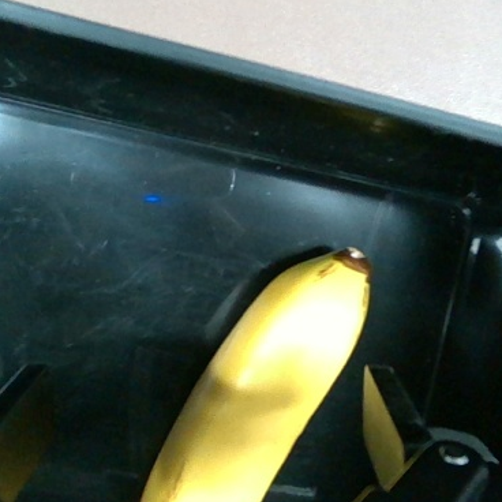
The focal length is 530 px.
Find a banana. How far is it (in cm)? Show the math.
Location: (272, 388)
Edges: (210, 362), (309, 422)
Size in the image = √((309 − 210)² + (422 − 362)²) = 116 px
Real size ≈ 3.7 cm
Distance = focal length × real size ÷ size in the image = 530 × 3.7 ÷ 116 = 16.9 cm
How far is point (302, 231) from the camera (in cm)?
20.0
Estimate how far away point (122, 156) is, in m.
0.191
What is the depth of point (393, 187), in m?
0.204
